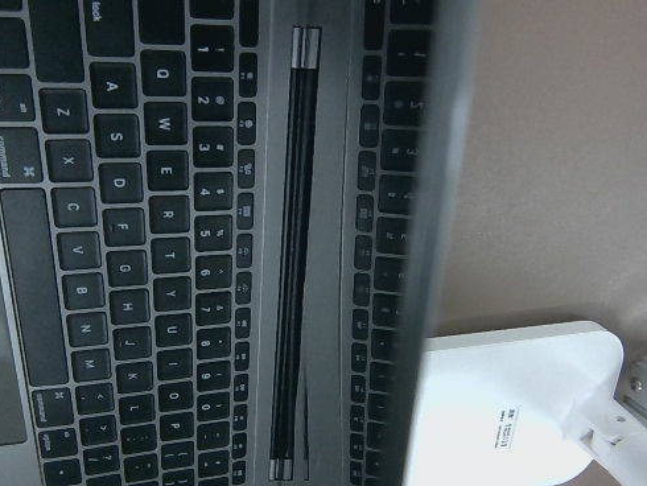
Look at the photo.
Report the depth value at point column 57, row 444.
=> 28.2 centimeters
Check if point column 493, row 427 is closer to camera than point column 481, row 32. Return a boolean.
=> false
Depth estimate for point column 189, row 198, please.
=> 26.5 centimeters
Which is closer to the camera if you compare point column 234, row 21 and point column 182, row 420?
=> point column 234, row 21
